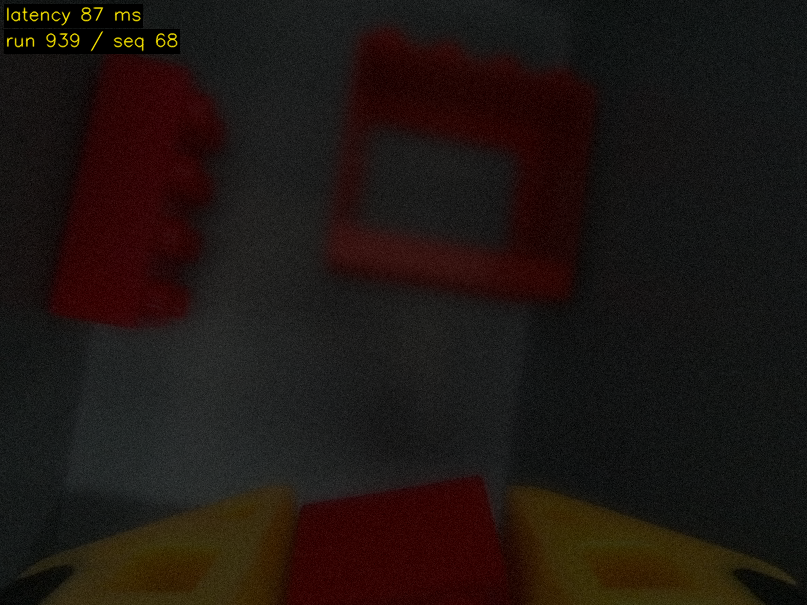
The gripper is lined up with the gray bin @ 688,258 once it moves 6 cm to the right and 4 cm up.
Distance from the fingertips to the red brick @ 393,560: 2 cm.
